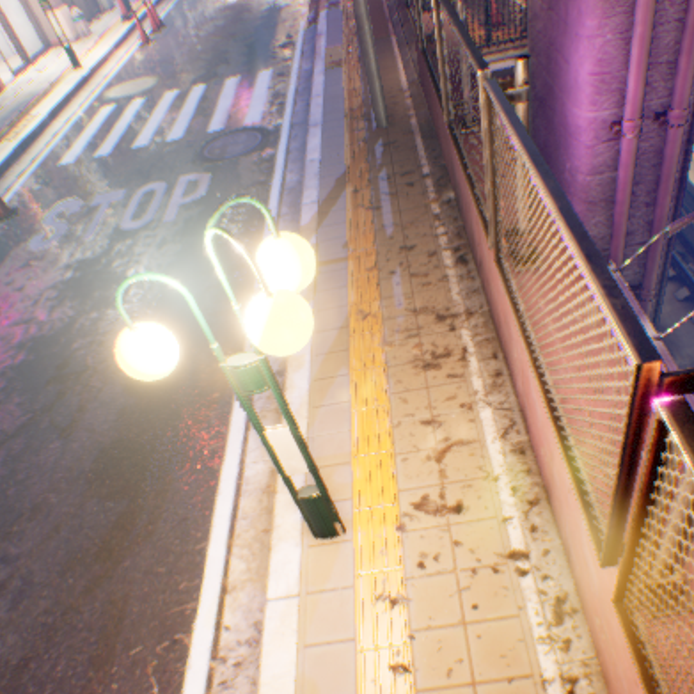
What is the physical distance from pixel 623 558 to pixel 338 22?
15.6 metres

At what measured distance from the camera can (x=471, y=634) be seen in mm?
3146

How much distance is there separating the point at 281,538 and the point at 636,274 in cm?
705

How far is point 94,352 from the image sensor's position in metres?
6.77

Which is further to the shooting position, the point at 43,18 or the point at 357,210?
the point at 43,18

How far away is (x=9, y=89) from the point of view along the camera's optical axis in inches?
667

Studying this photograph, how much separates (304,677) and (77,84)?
16.4 m

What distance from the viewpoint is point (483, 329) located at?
5137 millimetres

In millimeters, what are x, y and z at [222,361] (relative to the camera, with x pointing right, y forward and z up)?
(-598, 2867, -86)

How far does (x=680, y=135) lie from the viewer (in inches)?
268

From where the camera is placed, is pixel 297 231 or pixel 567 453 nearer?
pixel 567 453

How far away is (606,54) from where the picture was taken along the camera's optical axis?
6.63 m

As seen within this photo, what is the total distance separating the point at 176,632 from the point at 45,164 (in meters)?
11.1

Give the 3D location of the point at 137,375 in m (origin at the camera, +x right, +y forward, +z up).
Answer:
(-0.97, 2.77, -0.15)

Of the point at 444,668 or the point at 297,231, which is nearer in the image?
the point at 444,668

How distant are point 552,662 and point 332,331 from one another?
3594 mm

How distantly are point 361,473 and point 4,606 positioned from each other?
9.59ft

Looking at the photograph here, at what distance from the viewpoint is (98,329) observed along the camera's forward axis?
23.4ft

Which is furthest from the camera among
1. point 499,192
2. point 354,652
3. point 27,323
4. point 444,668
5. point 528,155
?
point 27,323

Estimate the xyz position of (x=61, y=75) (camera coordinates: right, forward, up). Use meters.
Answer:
(-7.52, 16.89, 7.11)

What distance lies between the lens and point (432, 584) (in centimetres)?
344

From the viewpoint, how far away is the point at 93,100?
49.7 feet

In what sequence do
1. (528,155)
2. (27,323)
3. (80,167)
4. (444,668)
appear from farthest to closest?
(80,167), (27,323), (444,668), (528,155)
